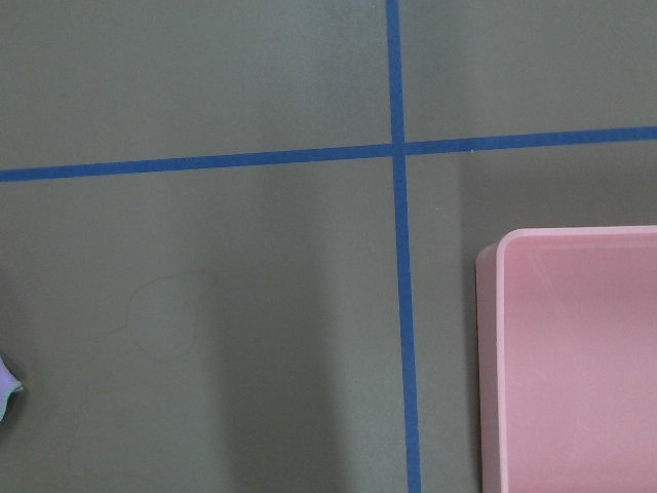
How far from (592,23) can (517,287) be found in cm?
21.0

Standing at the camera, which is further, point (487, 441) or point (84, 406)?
point (84, 406)

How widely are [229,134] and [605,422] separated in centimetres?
36.7

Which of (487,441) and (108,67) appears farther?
(108,67)

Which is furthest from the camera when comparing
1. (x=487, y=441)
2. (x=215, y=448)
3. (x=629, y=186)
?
(x=215, y=448)

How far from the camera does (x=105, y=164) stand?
0.40 meters

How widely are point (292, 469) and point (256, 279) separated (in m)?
0.15

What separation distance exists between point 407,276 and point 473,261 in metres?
0.05

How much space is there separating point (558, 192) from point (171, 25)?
1.112 feet

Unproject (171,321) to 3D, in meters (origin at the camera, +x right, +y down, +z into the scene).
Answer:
(-0.130, 0.063, 0.391)

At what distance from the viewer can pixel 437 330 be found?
37.0 cm

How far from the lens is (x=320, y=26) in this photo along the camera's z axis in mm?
382

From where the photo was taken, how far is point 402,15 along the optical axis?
14.79 inches

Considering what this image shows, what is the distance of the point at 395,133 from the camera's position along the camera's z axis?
375 millimetres

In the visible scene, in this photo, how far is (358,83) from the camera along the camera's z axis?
0.38 metres

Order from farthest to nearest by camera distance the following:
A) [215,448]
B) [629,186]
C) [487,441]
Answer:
1. [215,448]
2. [629,186]
3. [487,441]

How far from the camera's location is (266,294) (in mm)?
384

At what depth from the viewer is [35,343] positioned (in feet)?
1.32

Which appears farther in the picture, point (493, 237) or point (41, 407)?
point (41, 407)

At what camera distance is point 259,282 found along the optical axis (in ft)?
1.26

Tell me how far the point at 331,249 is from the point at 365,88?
131 millimetres

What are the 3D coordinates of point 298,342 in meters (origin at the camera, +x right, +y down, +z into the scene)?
(-0.025, 0.078, 0.381)

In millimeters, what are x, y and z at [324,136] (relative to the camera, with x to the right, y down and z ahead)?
(-4, -87, 381)
